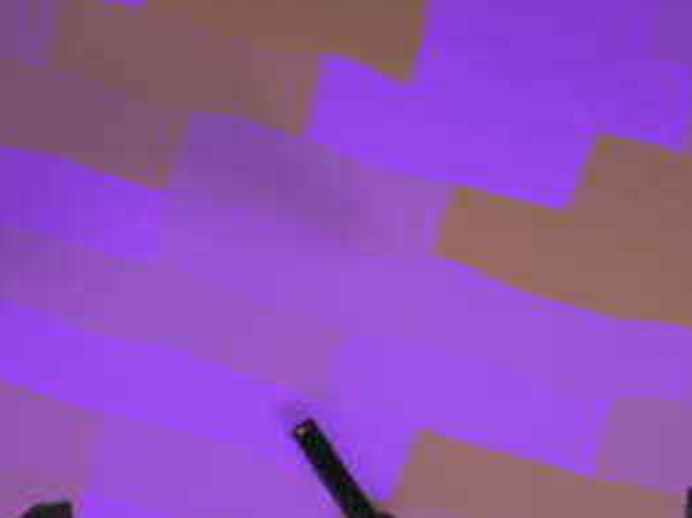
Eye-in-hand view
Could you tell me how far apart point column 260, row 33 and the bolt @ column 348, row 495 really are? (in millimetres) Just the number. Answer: 125
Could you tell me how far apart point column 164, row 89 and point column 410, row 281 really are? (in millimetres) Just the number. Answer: 84
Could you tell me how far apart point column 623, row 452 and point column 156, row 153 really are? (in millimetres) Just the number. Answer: 150
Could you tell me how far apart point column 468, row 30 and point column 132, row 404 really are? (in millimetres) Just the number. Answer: 136
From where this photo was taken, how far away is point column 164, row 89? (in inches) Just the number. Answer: 9.3
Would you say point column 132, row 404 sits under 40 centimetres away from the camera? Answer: Yes.
